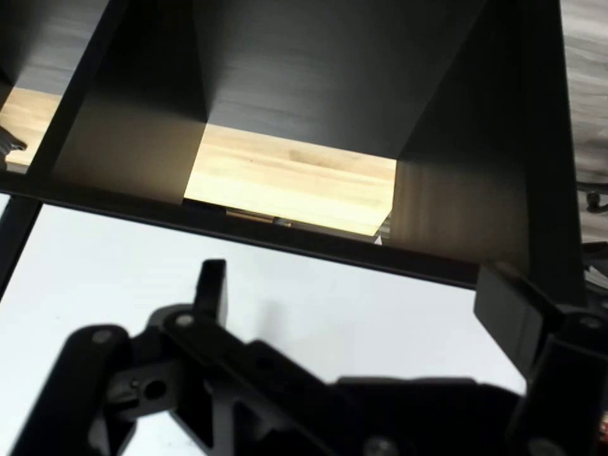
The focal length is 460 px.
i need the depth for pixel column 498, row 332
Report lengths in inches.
About 6.0 in
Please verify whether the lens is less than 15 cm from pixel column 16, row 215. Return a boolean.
False
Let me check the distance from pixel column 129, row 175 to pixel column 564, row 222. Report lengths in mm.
About 387 mm
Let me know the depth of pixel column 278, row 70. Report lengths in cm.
About 67.2 cm
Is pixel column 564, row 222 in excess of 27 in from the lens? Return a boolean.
False
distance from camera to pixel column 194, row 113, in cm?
About 70.5 cm
